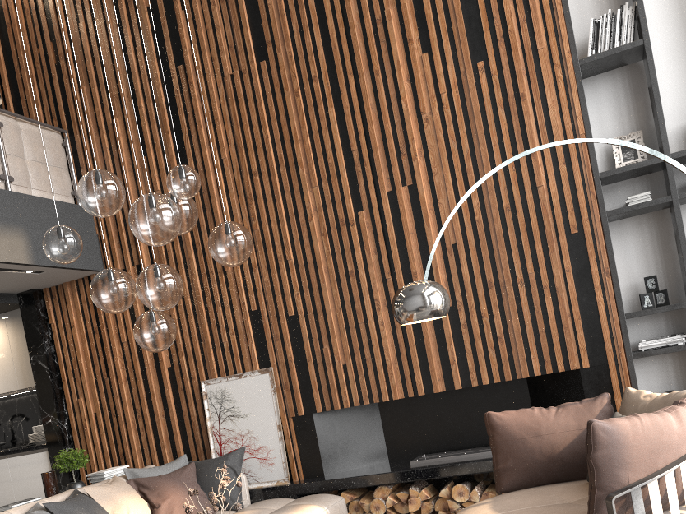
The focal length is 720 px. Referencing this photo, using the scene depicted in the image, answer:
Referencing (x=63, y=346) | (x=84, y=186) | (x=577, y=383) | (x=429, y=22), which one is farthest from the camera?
(x=63, y=346)

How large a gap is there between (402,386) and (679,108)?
9.29 ft

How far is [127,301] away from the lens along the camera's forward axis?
12.2 feet

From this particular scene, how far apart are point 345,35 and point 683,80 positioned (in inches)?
98.5

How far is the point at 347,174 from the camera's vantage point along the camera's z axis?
234 inches

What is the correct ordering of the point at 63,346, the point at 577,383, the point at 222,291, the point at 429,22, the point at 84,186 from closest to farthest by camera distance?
the point at 84,186
the point at 577,383
the point at 429,22
the point at 222,291
the point at 63,346

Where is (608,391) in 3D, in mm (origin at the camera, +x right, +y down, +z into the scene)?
(1893, 952, 5122)

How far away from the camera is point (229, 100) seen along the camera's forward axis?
636 centimetres

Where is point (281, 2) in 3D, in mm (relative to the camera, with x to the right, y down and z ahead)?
(-501, -2009, 6244)

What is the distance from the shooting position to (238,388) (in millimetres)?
6113

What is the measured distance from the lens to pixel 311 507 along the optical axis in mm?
5002

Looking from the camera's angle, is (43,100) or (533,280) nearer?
(533,280)

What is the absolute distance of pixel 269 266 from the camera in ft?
20.2

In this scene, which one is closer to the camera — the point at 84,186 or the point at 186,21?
the point at 84,186

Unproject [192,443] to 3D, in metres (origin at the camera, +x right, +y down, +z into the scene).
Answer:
(-1.36, 1.67, 6.29)

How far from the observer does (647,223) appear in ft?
18.3

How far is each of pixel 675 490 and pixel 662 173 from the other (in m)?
3.08

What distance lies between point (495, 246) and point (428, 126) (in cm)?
105

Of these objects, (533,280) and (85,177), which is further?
(533,280)

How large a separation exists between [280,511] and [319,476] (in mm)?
957

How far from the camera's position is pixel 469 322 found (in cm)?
550

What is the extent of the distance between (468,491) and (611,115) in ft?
9.87

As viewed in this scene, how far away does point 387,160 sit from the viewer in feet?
19.2
